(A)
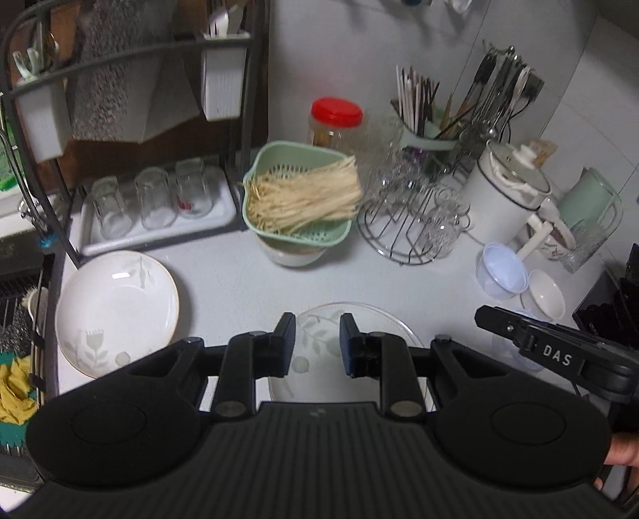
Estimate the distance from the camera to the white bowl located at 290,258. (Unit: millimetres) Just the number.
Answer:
388
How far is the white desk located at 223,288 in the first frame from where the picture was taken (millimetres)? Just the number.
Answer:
400
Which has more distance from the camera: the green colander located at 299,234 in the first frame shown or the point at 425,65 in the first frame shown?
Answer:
point at 425,65 in the first frame shown
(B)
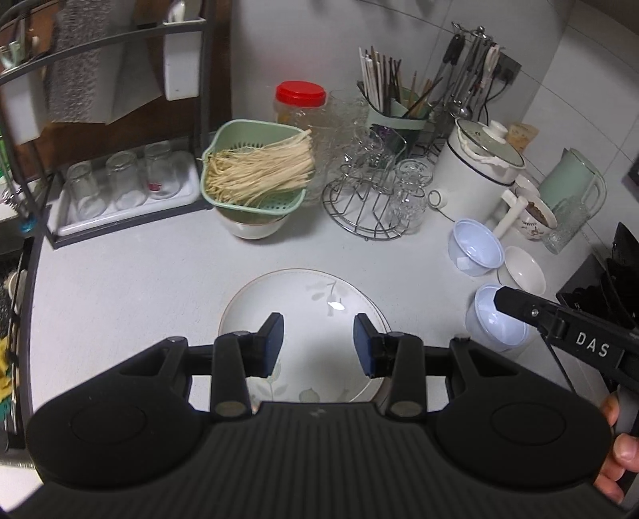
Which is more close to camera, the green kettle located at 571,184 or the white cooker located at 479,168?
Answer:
white cooker
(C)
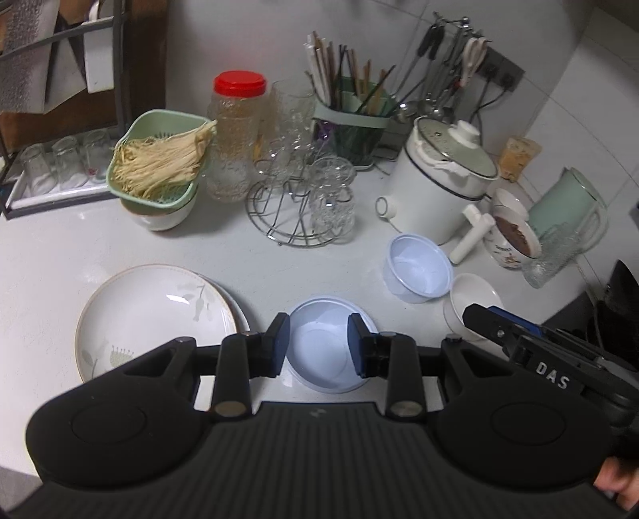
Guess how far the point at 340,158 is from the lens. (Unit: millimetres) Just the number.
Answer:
390
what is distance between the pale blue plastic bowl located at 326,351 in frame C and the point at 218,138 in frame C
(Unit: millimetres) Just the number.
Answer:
316
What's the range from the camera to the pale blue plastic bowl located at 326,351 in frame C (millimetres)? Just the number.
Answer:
360
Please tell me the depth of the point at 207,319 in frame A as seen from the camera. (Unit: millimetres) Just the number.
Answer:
364
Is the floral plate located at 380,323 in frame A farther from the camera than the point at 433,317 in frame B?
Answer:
No.
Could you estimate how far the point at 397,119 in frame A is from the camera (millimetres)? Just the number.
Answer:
535
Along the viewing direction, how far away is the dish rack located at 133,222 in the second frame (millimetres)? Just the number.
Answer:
407
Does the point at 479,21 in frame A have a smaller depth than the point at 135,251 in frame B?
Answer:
No.
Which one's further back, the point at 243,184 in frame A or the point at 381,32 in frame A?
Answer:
point at 381,32 in frame A
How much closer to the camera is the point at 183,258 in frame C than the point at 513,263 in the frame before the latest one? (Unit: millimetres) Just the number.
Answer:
136
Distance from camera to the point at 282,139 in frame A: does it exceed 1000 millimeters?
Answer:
No.
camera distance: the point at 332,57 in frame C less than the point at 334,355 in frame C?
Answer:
No.
